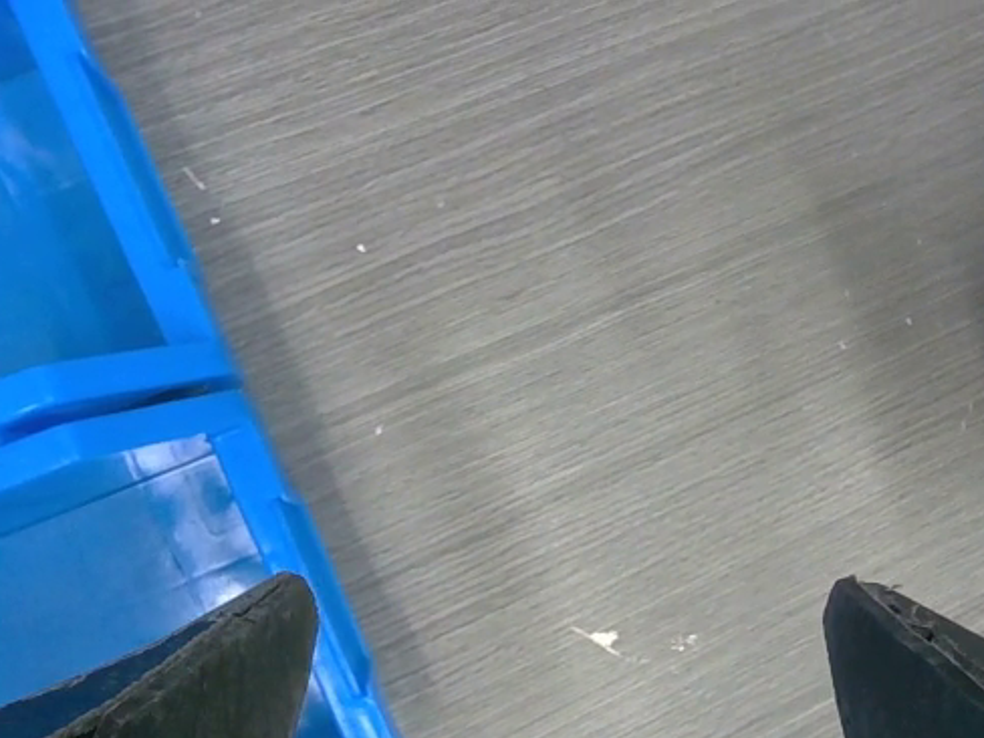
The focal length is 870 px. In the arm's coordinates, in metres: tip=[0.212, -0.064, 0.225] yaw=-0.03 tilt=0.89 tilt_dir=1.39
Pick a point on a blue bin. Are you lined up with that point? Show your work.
Blue bin: pixel (9, 571)
Where the gripper would land if it went straight down: (492, 531)
Gap right in the picture ~ -0.182 m
Gap up in the picture ~ -0.014 m
Picture right, in the arm's axes = (cos(yaw), sin(yaw)) = (cos(-0.03), sin(-0.03)) = (1.000, -0.030)
Picture up, in the arm's axes = (-sin(yaw), cos(yaw)) = (0.030, 1.000)
Move = gap right * picture right + gap up * picture up = -0.182 * (1.000, -0.030) + (-0.014) * (0.030, 1.000) = (-0.182, -0.009) m
Target = tip + move = (0.212, -0.064) + (-0.182, -0.009) = (0.030, -0.073) m
Distance to move = sqrt((-0.182)**2 + (-0.009)**2) = 0.182 m
Lined up (within 0.02 m)? 0.182 >= 0.02, so no
